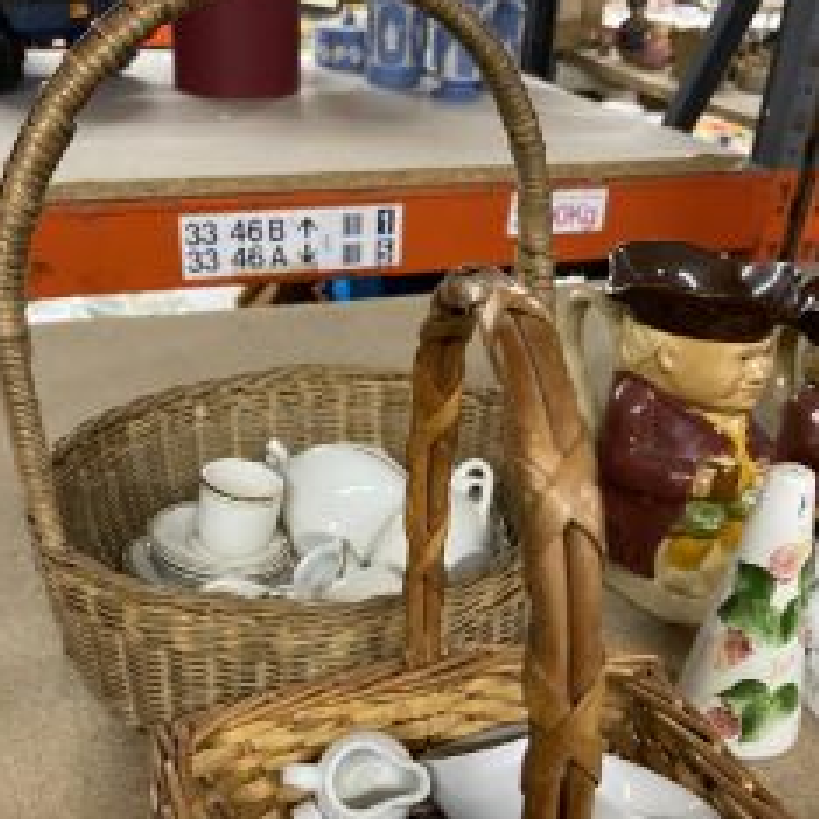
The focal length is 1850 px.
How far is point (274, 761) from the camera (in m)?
0.714
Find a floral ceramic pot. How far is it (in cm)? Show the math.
Position in the image: (761, 624)
Endpoints: (736, 754), (789, 467)
Size in pixels = sqrt((789 - 736)^2 + (754 - 467)^2) = 292 px
Physical size ≈ 12.9 cm
Depth = focal length * physical size / size in pixels = 1850 * 12.9 / 292 = 81.7 cm
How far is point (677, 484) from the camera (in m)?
0.908
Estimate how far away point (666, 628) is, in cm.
93.9
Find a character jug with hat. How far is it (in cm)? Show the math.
Position in the image: (684, 414)
Endpoints: (666, 617), (694, 246)
Size in pixels = sqrt((694 - 666)^2 + (617 - 246)^2) = 372 px
Physical size ≈ 18.4 cm
Depth = focal length * physical size / size in pixels = 1850 * 18.4 / 372 = 91.5 cm
